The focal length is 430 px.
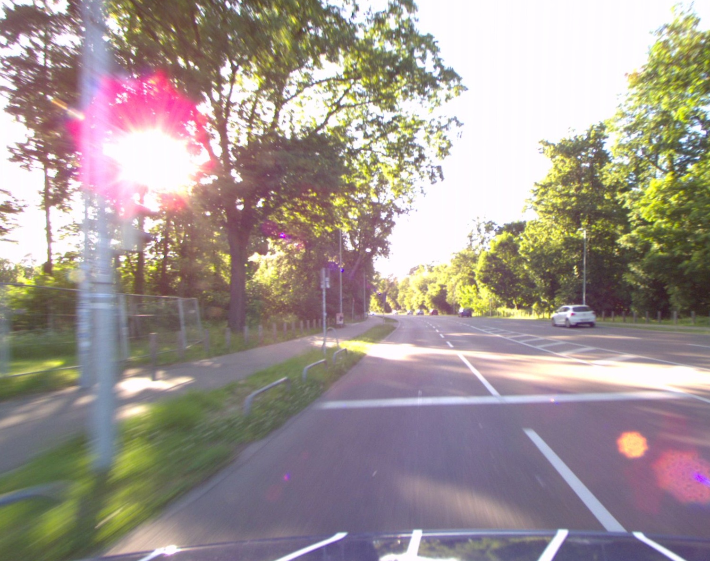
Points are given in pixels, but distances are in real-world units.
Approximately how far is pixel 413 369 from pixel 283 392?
13.0 ft

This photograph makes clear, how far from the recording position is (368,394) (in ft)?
28.5

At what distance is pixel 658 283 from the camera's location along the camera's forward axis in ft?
109

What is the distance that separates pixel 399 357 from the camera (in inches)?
570

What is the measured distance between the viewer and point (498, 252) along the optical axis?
6475cm

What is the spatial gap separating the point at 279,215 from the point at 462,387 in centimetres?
1436

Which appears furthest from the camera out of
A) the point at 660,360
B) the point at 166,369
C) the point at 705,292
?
the point at 705,292

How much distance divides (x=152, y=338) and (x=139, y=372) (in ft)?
31.8

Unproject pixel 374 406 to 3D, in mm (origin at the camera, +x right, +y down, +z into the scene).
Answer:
(394, 2237, 7457)

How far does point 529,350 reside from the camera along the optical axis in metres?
14.5

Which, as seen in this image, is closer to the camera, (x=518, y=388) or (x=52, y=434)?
(x=52, y=434)

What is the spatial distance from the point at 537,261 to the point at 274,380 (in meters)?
41.8

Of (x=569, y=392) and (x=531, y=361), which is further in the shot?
(x=531, y=361)

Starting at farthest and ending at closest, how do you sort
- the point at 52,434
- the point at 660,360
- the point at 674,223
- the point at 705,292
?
1. the point at 705,292
2. the point at 674,223
3. the point at 660,360
4. the point at 52,434

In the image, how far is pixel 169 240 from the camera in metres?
33.5

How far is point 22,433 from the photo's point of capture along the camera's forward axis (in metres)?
6.49

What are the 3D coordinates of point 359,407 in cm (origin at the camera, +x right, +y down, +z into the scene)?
(14, 224, 749)

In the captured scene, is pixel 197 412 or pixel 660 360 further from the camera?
pixel 660 360

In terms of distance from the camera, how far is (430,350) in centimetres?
1639

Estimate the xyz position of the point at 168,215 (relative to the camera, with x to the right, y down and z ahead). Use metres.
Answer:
(-12.79, -4.44, 33.31)

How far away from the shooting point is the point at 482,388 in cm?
832

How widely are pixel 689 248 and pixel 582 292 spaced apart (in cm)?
1501

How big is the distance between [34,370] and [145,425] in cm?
758
